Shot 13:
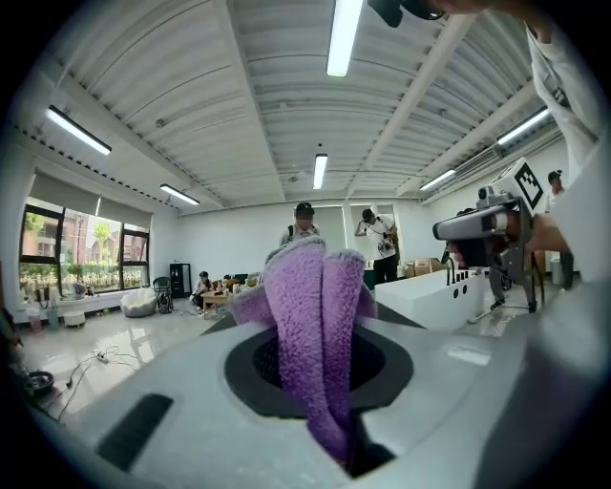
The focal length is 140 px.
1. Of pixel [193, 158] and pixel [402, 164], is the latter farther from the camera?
Yes.
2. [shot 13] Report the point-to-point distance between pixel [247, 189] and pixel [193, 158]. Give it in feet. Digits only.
5.2
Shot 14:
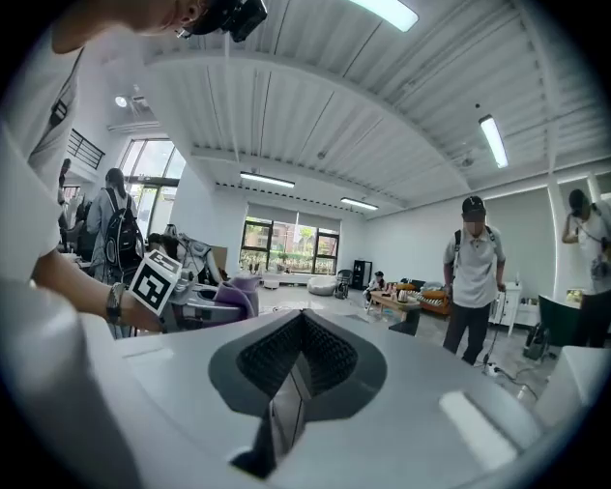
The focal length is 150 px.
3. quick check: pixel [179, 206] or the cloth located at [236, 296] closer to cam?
cloth located at [236, 296]
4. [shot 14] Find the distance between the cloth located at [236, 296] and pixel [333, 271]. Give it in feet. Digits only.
17.2
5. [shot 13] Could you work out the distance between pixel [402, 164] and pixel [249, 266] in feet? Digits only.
15.7
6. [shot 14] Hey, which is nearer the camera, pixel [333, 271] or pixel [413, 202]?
pixel [413, 202]
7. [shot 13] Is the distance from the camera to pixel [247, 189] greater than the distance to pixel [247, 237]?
No.
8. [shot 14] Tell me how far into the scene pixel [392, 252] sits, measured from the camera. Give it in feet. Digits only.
13.8
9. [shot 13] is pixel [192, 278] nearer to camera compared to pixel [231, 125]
No.
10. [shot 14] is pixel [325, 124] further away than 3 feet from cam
Yes.
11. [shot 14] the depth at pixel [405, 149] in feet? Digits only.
6.0
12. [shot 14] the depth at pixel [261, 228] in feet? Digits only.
15.2
